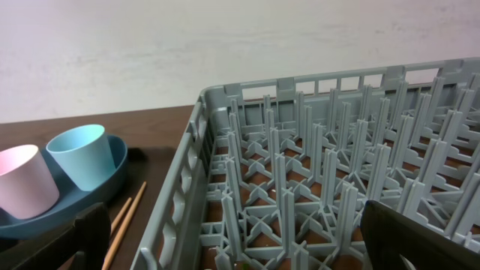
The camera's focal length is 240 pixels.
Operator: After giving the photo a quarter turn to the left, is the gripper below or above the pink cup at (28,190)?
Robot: above
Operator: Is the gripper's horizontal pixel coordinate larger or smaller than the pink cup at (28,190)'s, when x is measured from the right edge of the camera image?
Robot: smaller
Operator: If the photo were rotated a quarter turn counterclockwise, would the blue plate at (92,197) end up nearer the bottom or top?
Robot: bottom
